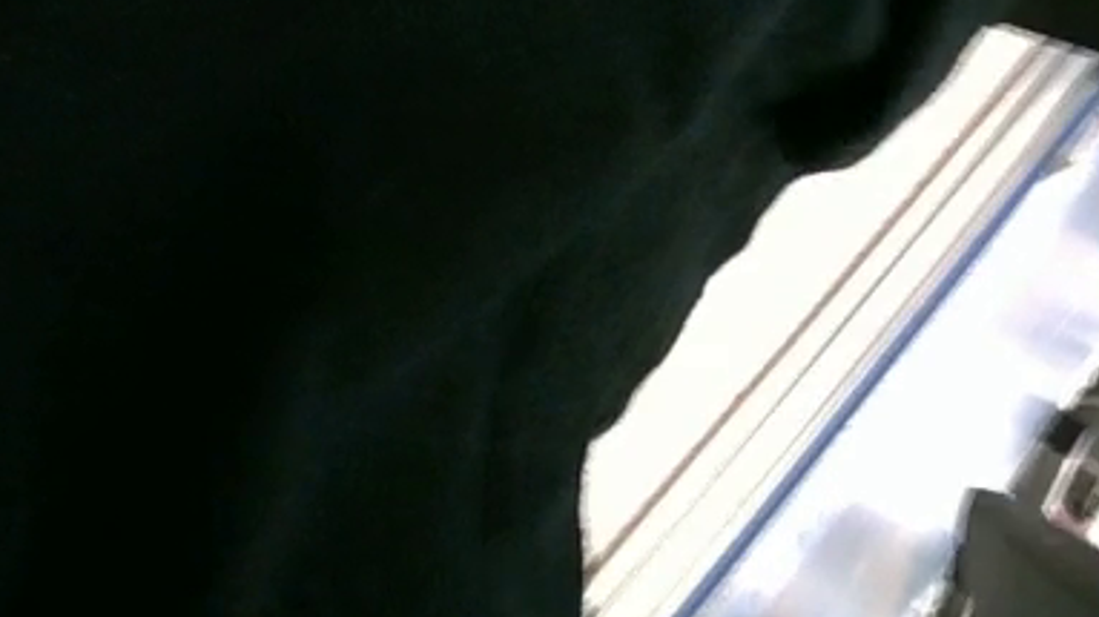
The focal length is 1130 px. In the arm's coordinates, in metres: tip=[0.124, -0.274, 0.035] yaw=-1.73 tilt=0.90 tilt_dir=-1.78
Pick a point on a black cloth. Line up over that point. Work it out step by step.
Black cloth: at (291, 78)
Going straight down, the gripper lands at: (587, 454)
Gap right in the picture ≈ -0.023 m
Gap up in the picture ≈ 0.077 m
Picture right, in the arm's axes = (cos(yaw), sin(yaw)) = (cos(-1.73), sin(-1.73)) = (-0.159, -0.987)
Picture up, in the arm's axes = (-sin(yaw), cos(yaw)) = (0.987, -0.159)
Move = gap right × picture right + gap up × picture up = -0.023 × (-0.159, -0.987) + 0.077 × (0.987, -0.159) = (0.080, 0.010) m
Target = tip + move = (0.124, -0.274) + (0.080, 0.010) = (0.204, -0.264) m
Length of the move = √(0.080² + 0.010²) = 0.081 m
Lined up before moving (within 0.02 m)? 0.081 ≥ 0.02, so no
